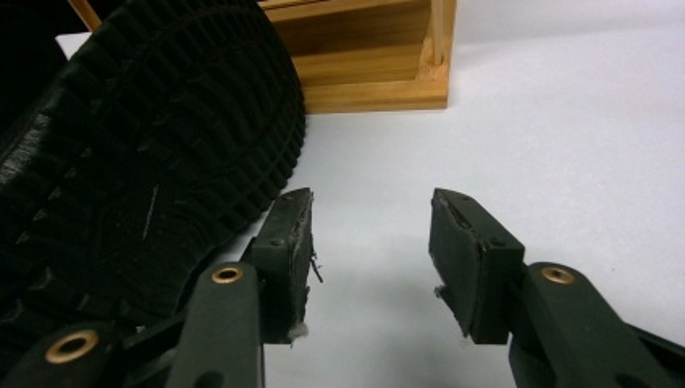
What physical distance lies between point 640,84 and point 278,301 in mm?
226

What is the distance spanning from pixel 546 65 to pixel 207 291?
0.789 feet

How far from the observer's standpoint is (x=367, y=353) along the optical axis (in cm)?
12.7

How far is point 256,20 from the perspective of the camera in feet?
0.603

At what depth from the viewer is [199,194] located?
145mm

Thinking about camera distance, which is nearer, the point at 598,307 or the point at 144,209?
the point at 598,307

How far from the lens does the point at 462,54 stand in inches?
9.91

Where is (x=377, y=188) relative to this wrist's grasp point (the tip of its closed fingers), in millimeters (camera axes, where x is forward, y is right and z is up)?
(69, 9, 9)

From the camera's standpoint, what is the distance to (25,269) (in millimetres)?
95

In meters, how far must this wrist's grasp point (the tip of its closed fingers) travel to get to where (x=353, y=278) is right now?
0.047

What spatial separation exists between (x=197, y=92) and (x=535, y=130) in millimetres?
166

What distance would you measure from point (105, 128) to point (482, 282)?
0.120 meters

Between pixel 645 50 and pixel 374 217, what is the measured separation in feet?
0.642

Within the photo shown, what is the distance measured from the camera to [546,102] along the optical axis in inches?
7.75

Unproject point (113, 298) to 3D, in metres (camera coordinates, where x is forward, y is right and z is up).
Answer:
(0.116, -0.076, -0.035)

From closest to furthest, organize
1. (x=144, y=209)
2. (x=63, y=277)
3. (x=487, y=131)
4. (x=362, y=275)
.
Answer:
(x=63, y=277), (x=144, y=209), (x=362, y=275), (x=487, y=131)

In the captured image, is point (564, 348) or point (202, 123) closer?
point (564, 348)

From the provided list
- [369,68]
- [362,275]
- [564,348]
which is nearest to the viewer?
[564,348]

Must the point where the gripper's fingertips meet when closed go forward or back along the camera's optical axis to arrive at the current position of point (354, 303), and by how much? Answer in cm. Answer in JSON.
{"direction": "forward", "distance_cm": 2.9}

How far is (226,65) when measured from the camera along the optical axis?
0.157 m

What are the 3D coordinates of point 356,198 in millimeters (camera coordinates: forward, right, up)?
(180, 7, -2)

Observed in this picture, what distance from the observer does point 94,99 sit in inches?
4.36

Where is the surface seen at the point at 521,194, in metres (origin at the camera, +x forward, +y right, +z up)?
(0.159, 0.081, -0.001)

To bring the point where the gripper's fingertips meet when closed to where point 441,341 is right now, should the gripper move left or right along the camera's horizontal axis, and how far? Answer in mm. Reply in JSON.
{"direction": "right", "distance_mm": 26}

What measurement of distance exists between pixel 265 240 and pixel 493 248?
0.155 ft

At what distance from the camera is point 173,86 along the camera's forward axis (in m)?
0.134
